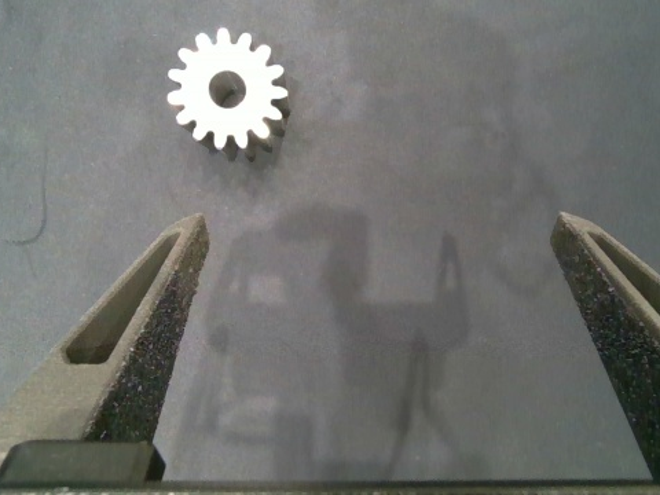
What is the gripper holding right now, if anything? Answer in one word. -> Nothing
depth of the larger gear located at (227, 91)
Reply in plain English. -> Its depth is about 0.207 m.
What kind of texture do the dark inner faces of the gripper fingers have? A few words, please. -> Rough and speckled
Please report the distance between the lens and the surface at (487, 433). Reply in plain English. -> I'd say 0.238 m.
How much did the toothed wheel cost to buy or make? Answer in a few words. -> Can't tell from the photo
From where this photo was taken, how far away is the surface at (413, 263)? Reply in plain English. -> Roughly 0.231 m.
